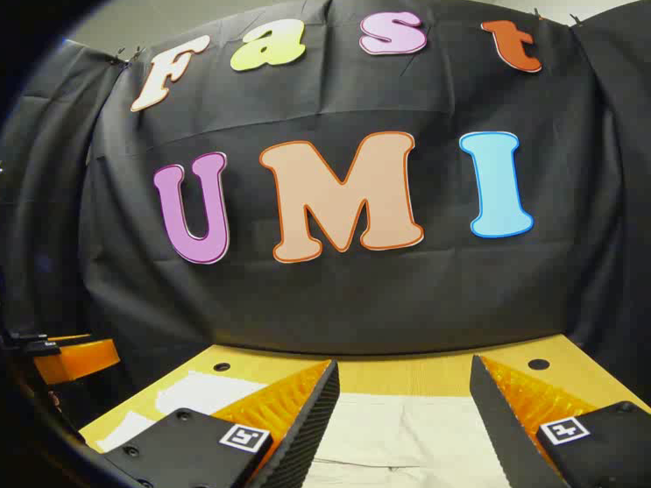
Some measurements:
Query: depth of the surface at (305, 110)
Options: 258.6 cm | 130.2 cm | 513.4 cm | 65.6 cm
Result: 65.6 cm
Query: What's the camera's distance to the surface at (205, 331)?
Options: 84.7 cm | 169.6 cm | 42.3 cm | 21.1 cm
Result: 84.7 cm
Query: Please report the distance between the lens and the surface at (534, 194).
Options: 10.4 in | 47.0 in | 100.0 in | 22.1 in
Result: 22.1 in
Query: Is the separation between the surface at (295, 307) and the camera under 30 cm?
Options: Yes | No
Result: No
